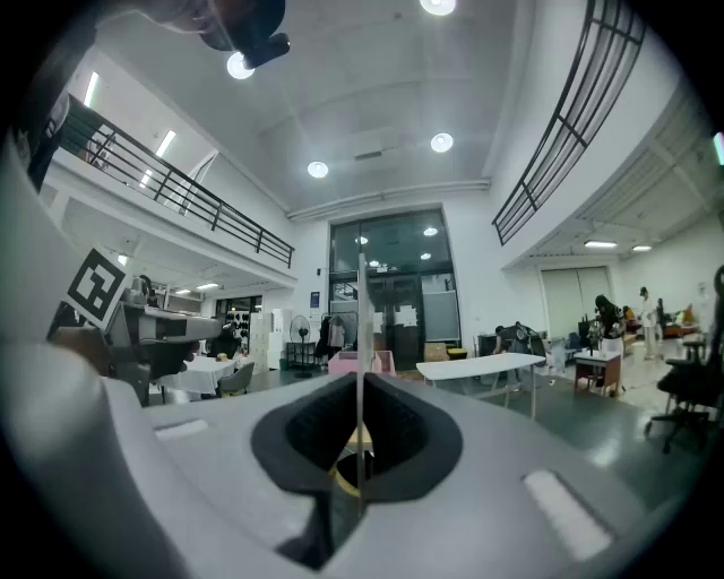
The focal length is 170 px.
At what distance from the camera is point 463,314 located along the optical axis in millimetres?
3669

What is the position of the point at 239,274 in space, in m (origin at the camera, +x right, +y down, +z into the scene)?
(-3.118, -0.359, 3.684)

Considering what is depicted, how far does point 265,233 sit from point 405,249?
3.936 m

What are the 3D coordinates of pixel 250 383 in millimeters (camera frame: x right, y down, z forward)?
(-2399, 2023, 2922)

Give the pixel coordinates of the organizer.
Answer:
(342, 364)

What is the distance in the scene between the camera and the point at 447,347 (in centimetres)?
378.2

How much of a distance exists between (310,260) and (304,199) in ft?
6.438

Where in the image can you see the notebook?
(359, 338)

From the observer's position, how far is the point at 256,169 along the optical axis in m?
3.428

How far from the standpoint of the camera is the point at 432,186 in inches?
163.01

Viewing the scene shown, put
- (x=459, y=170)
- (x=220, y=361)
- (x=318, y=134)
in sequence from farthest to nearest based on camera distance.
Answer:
(x=459, y=170), (x=318, y=134), (x=220, y=361)

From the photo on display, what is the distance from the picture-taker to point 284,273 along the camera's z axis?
14.876ft

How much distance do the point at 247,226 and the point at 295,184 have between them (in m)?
1.881

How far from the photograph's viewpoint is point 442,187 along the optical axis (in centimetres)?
414.9

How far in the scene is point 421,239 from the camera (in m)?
4.645

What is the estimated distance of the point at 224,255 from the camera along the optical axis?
2.840 metres

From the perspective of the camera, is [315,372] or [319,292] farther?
[319,292]

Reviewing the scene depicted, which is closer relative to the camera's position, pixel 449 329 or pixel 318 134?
pixel 318 134

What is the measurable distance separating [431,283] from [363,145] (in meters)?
3.802
